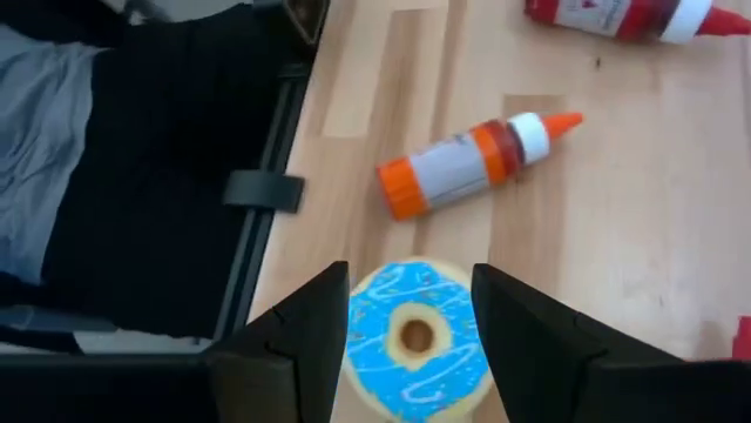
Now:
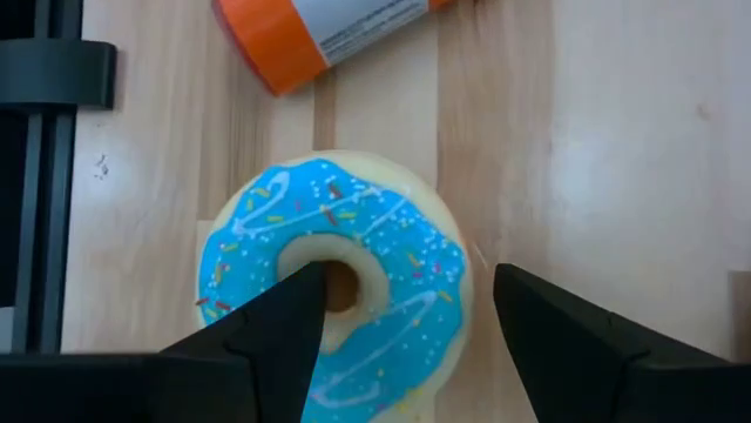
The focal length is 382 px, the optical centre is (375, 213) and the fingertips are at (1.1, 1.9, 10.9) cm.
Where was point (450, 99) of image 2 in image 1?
[497, 237]
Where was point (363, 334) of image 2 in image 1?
[434, 362]
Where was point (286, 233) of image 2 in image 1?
[398, 300]
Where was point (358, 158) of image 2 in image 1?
[441, 263]
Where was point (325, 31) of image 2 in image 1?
[433, 193]
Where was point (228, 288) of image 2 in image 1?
[363, 325]
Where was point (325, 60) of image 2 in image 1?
[429, 206]
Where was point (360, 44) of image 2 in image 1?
[448, 200]
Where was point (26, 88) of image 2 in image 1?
[248, 196]
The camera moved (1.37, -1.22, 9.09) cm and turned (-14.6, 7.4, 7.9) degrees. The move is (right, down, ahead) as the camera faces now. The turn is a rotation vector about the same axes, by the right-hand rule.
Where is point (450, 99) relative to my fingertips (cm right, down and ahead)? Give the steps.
Match in image 1: (497, 237)
Lens distortion: small
With the camera's turn undone = (497, 237) rotated by (14.6, -7.4, -7.9) degrees = (442, 126)
Disparity in y = 126 - 99 = 27 px
Pixels from centre = 126 - 213 = -87 px
Depth = (focal length * move down - pixels from centre * move ahead) / disparity = (382 * (-1.22) - (-87) * 9.09) / 27 = (-466.04 - (-790.83)) / 27 = 324.79 / 27 = 12.0 cm
Right of the camera = (x - centre x) * depth / focal length = (450 - 375) * 12.0 / 382 = 2.4 cm
Down from the camera = (y - centre y) * depth / focal length = (99 - 213) * 12.0 / 382 = -3.6 cm
Offset = (right, down, depth) - fingertips = (2.4, -3.6, 12.0) - (1.1, 1.9, 10.9) = (1.3, -5.5, 1.1) cm
Is that point where the fingertips would close? no
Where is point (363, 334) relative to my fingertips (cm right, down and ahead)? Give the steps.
Match in image 1: (434, 362)
Lens distortion: small
With the camera's turn undone = (434, 362) rotated by (14.6, -7.4, -7.9) degrees = (394, 252)
Disparity in y = 252 - 334 = -82 px
Pixels from centre = 252 - 213 = 39 px
Depth = (focal length * move down - pixels from centre * move ahead) / disparity = (382 * (-1.22) - 39 * 9.09) / (-82) = (-466.04 - 354.51) / (-82) = -820.55 / (-82) = 10.0 cm
Right of the camera = (x - centre x) * depth / focal length = (363 - 375) * 10.0 / 382 = -0.3 cm
Down from the camera = (y - centre y) * depth / focal length = (334 - 213) * 10.0 / 382 = 3.2 cm
Offset = (right, down, depth) - fingertips = (-0.3, 3.2, 10.0) - (1.1, 1.9, 10.9) = (-1.4, 1.3, -0.9) cm
Is that point where the fingertips would close? yes
